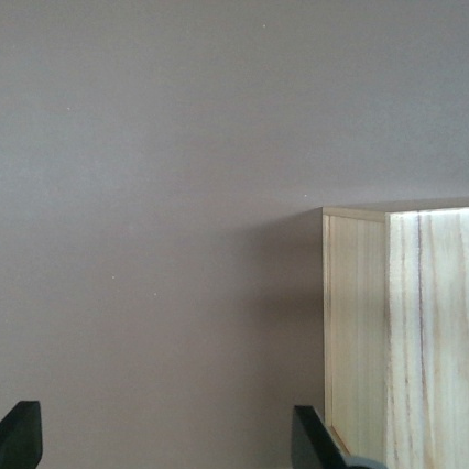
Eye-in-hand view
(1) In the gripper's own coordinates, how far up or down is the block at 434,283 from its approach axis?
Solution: up by 0.026 meters
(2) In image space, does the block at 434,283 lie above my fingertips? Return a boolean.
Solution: true
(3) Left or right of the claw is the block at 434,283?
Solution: right
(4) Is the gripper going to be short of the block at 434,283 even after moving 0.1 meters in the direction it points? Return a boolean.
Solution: true
